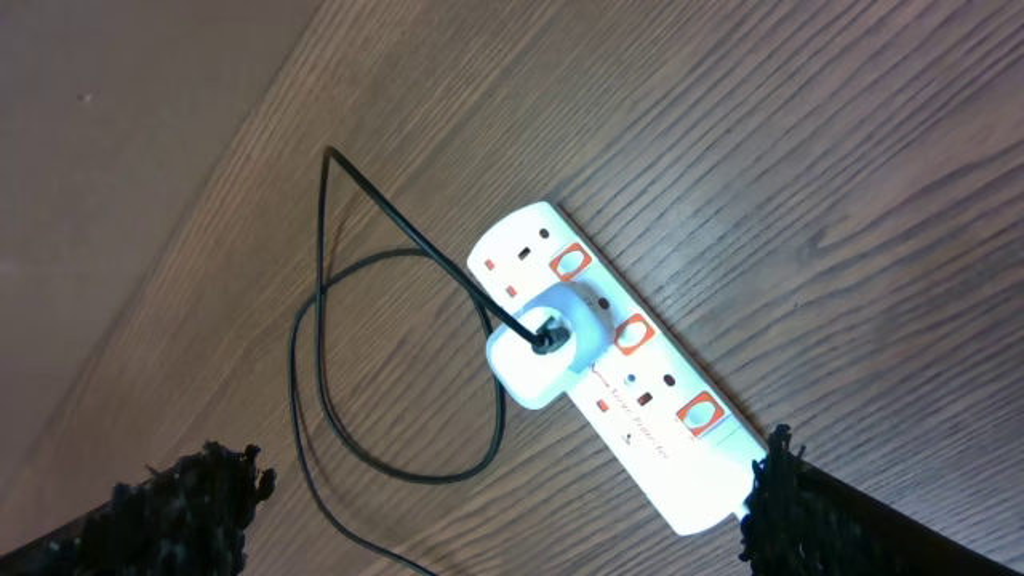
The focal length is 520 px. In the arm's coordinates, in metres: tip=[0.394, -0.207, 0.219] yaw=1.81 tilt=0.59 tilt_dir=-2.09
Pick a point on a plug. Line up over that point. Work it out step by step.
Plug: pixel (536, 349)
Spot straight below the gripper: (680, 333)
Error right in the picture ≈ -0.057 m
Error up in the picture ≈ -0.003 m
Picture right, in the arm's axes = (cos(yaw), sin(yaw)) = (cos(1.81), sin(1.81)) = (-0.237, 0.972)
Picture up, in the arm's axes = (-sin(yaw), cos(yaw)) = (-0.972, -0.237)
Move = error right × picture right + error up × picture up = -0.057 × (-0.237, 0.972) + (-0.003) × (-0.972, -0.237) = (0.016, -0.055) m
Target = tip + move = (0.394, -0.207) + (0.016, -0.055) = (0.410, -0.262) m
Length of the move = √(0.016² + (-0.055)²) = 0.057 m
Already lined up (within 0.02 m)? 0.057 ≥ 0.02, so no
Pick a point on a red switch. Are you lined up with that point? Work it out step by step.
Red switch: pixel (632, 336)
Spot straight below the gripper: (680, 333)
Error right in the picture ≈ -0.023 m
Error up in the picture ≈ -0.001 m
Picture right, in the arm's axes = (cos(yaw), sin(yaw)) = (cos(1.81), sin(1.81)) = (-0.237, 0.972)
Picture up, in the arm's axes = (-sin(yaw), cos(yaw)) = (-0.972, -0.237)
Move = error right × picture right + error up × picture up = -0.023 × (-0.237, 0.972) + (-0.001) × (-0.972, -0.237) = (0.006, -0.022) m
Target = tip + move = (0.394, -0.207) + (0.006, -0.022) = (0.400, -0.229) m
Length of the move = √(0.006² + (-0.022)²) = 0.023 m
Lined up (within 0.02 m)? 0.023 ≥ 0.02, so no
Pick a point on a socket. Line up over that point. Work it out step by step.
Socket: pixel (640, 400)
Spot straight below the gripper: (680, 333)
Error right in the picture ≈ -0.017 m
Error up in the picture ≈ -0.036 m
Picture right, in the arm's axes = (cos(yaw), sin(yaw)) = (cos(1.81), sin(1.81)) = (-0.237, 0.972)
Picture up, in the arm's axes = (-sin(yaw), cos(yaw)) = (-0.972, -0.237)
Move = error right × picture right + error up × picture up = -0.017 × (-0.237, 0.972) + (-0.036) × (-0.972, -0.237) = (0.039, -0.008) m
Target = tip + move = (0.394, -0.207) + (0.039, -0.008) = (0.433, -0.215) m
Length of the move = √(0.039² + (-0.008)²) = 0.040 m
Already lined up (within 0.02 m)? 0.040 ≥ 0.02, so no
